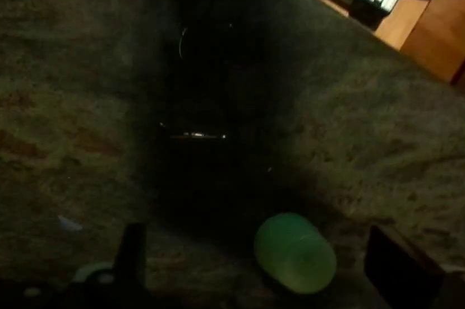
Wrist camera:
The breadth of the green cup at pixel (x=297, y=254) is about 7 centimeters.
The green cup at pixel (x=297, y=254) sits 40 centimeters from the camera.
